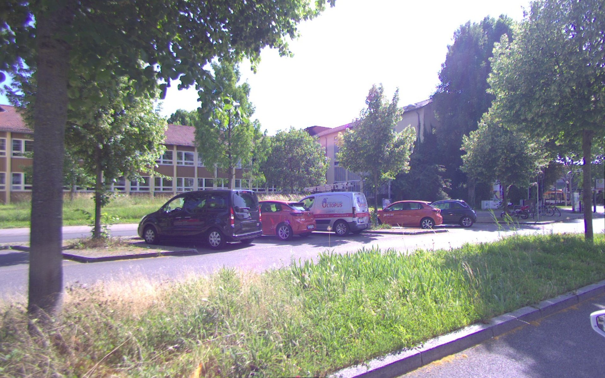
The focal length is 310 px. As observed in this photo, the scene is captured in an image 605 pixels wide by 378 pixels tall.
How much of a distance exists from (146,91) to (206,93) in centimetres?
137

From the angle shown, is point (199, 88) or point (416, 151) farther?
point (416, 151)

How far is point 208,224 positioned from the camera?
31.0ft

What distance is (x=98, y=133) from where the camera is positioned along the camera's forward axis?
863 cm

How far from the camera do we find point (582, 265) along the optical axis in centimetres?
563

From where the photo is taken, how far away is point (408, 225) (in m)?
15.7

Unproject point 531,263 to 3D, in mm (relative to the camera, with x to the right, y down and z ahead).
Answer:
(4063, 1239, 5560)

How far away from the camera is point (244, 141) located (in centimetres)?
2652

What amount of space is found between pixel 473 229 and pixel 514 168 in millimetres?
9228

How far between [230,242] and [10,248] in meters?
6.36

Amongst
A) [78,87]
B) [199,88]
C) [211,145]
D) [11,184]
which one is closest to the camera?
[199,88]

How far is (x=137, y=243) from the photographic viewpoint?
29.1ft

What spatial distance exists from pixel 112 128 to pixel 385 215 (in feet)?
40.2

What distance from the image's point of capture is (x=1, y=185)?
37.1 metres

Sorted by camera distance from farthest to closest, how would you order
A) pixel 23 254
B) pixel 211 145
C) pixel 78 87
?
1. pixel 211 145
2. pixel 23 254
3. pixel 78 87

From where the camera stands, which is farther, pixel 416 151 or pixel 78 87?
pixel 416 151

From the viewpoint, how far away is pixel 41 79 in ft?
8.17

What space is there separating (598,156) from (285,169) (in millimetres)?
76591

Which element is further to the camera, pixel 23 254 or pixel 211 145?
pixel 211 145

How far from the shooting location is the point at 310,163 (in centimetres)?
3402

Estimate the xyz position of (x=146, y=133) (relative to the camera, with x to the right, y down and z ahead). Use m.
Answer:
(-4.94, -1.74, 9.69)

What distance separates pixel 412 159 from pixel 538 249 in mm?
30431

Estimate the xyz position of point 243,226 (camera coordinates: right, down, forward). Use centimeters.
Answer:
(-191, 106, 964)
